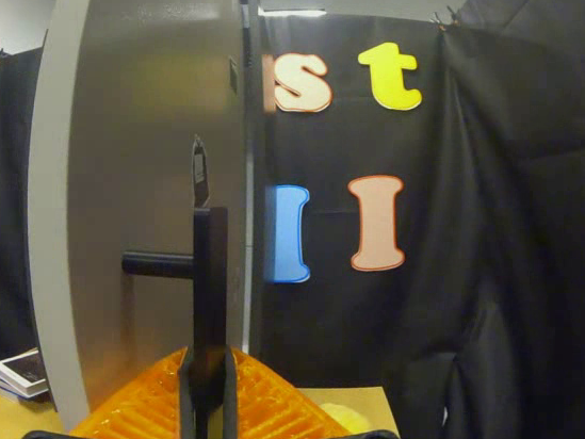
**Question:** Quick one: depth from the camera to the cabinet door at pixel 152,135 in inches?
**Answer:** About 5.5 in.

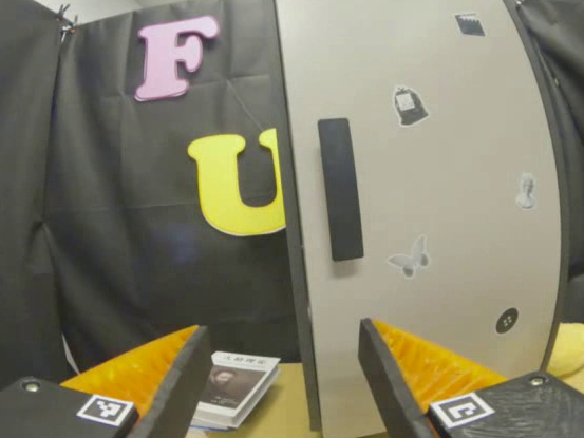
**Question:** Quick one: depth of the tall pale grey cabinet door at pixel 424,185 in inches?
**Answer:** About 15.9 in.

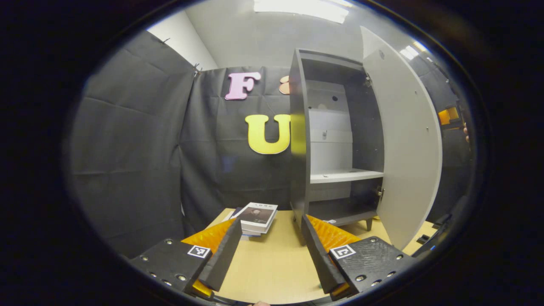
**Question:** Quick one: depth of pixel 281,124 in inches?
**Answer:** About 38.4 in.

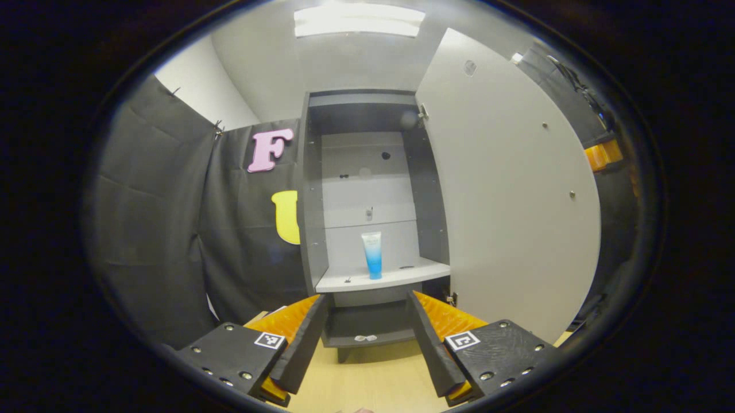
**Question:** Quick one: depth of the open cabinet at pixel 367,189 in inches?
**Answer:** About 29.7 in.

